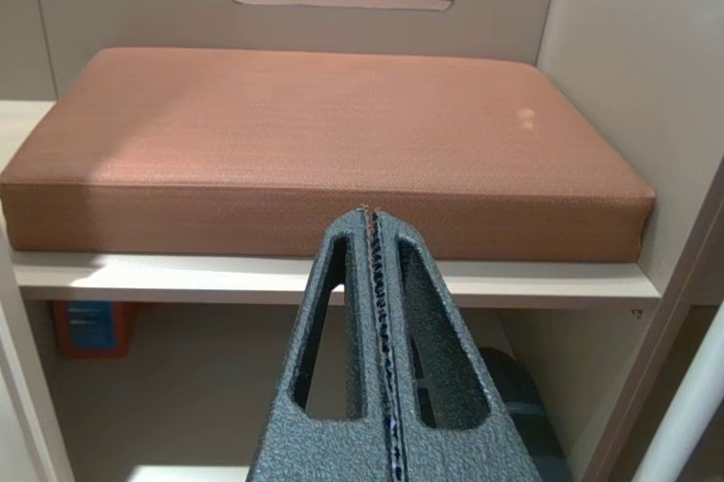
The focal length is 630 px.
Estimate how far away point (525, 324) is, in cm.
102.1
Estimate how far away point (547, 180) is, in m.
0.664
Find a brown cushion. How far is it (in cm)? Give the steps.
Pixel: (315, 136)
Edges: (19, 147), (626, 161)
Size in pixels = √((626 − 19)² + (161 − 147)²) = 607 px
Physical size ≈ 67.1 cm
Depth = focal length × physical size / size in pixels = 630 × 67.1 / 607 = 69.6 cm
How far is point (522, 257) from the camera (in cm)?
68.5
